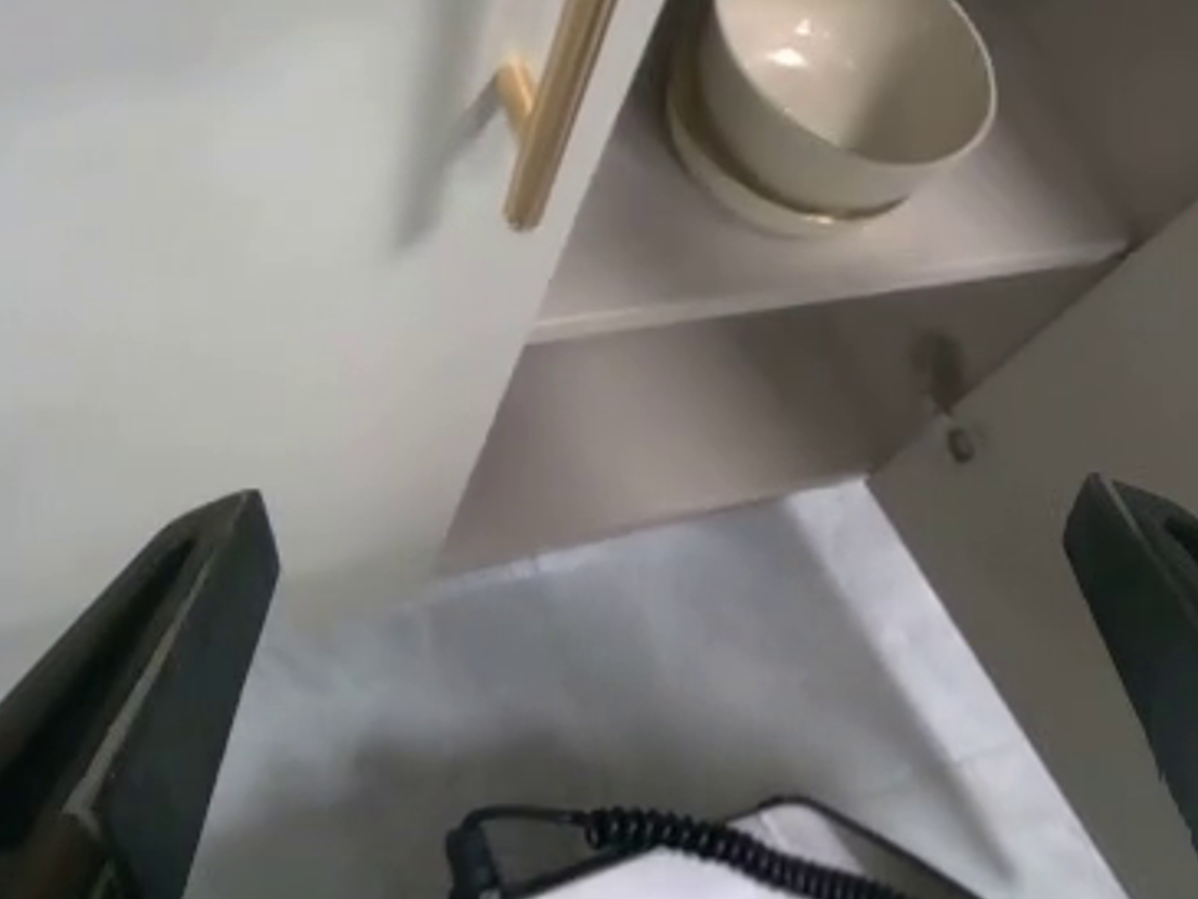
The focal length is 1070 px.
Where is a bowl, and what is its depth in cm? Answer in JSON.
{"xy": [841, 83], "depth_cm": 53.8}
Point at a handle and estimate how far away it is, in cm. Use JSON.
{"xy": [559, 96], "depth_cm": 28.5}
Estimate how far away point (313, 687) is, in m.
0.792
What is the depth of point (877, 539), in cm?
101.6
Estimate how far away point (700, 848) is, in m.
0.588
